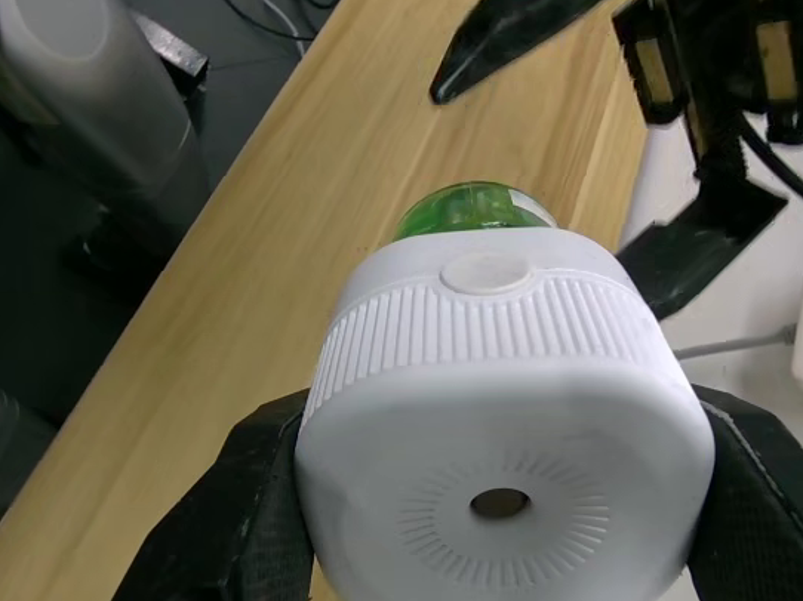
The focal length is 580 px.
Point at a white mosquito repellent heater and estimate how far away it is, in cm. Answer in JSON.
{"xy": [505, 452], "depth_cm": 7.2}
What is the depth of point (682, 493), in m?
0.074
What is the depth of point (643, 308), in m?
0.082
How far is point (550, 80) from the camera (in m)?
0.489
